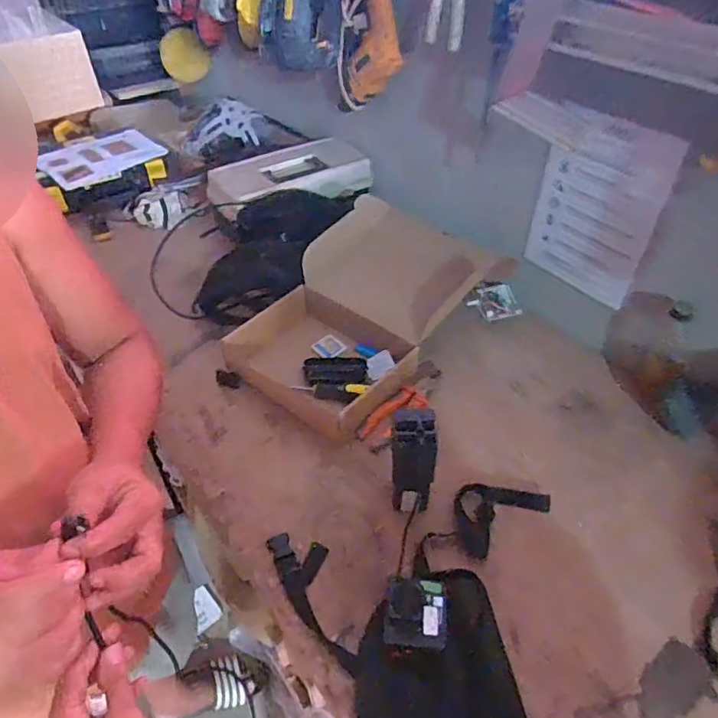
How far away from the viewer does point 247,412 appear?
3.035ft

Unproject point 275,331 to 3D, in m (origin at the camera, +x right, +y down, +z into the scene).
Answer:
(-0.161, -0.054, 1.049)

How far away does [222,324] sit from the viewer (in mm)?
1126

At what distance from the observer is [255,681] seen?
53.23 inches

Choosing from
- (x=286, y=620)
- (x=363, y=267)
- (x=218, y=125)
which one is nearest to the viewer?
(x=286, y=620)

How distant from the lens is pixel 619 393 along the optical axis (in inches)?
37.07

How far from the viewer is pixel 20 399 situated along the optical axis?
0.484 m

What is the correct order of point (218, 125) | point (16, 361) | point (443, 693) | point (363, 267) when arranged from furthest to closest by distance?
point (218, 125), point (363, 267), point (443, 693), point (16, 361)

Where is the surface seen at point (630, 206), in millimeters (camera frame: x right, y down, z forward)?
(435, -245, 877)

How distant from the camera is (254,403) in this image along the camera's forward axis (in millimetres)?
938

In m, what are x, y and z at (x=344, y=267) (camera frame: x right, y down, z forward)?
(-0.027, -0.176, 1.056)

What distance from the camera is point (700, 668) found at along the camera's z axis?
628mm

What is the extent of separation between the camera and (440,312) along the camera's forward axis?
1018 mm

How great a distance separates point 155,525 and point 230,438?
0.438m

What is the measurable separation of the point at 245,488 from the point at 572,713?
0.497 m

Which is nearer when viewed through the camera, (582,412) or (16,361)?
(16,361)

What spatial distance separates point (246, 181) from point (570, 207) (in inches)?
28.99

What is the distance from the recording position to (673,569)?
70.9 centimetres

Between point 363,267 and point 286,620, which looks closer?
point 286,620

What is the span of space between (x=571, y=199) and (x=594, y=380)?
319mm

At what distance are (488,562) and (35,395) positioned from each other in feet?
1.847

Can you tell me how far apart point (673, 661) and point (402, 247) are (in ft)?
2.610

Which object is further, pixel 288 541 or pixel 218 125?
pixel 218 125
